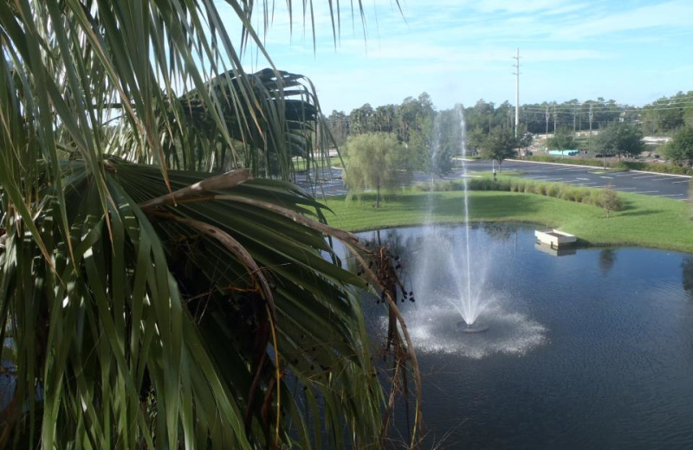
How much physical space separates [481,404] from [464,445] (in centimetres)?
116

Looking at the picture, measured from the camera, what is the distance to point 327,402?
1365mm

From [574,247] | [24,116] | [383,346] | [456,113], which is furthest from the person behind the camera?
[456,113]

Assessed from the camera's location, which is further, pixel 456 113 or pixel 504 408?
pixel 456 113

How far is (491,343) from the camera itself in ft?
37.8

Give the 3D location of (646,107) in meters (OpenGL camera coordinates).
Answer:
(30.19, 11.81, -62.16)

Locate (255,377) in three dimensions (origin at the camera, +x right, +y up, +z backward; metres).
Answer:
(-0.17, -0.28, -1.13)

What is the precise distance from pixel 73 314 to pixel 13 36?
0.48 meters

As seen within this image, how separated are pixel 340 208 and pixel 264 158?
25629mm

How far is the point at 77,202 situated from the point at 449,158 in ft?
112

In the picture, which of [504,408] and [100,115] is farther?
[504,408]

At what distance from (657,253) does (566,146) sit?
3918cm

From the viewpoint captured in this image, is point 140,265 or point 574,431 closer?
point 140,265

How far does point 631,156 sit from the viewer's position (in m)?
44.8

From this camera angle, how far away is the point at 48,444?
3.15 feet

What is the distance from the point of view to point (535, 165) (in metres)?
49.8

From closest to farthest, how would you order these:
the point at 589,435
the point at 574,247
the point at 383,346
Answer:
the point at 383,346 < the point at 589,435 < the point at 574,247

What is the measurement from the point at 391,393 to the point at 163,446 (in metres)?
0.59

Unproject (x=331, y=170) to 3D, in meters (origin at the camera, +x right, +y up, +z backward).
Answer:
(-0.08, 0.27, -3.11)

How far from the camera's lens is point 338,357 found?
148cm

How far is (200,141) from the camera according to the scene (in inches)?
114

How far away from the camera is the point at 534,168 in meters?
47.4

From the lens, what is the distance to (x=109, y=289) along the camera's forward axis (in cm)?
125
